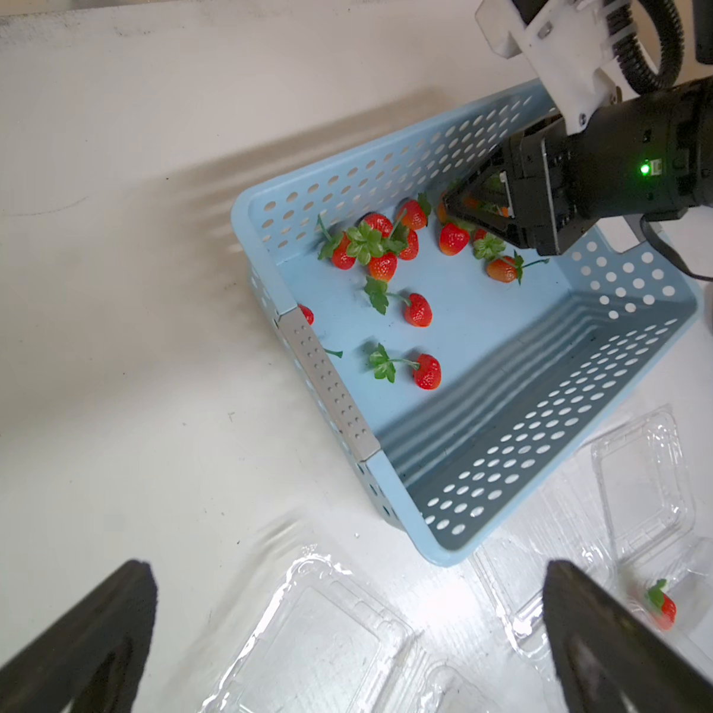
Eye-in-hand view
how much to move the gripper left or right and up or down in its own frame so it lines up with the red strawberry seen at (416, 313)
Right 51 mm and down 23 mm.
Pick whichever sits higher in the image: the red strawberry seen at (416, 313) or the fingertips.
The red strawberry seen at (416, 313).
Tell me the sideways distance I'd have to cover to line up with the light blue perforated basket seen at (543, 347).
Right 170 mm.
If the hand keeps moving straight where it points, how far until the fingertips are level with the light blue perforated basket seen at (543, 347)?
251 mm.
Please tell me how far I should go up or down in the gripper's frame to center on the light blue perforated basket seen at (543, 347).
Down 65 mm.
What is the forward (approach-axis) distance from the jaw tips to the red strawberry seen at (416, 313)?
220 mm.
